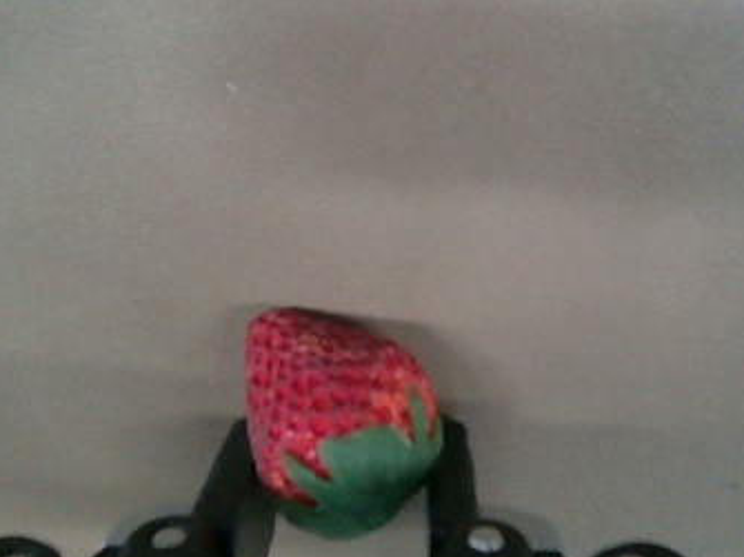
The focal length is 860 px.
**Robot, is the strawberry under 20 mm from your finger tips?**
no

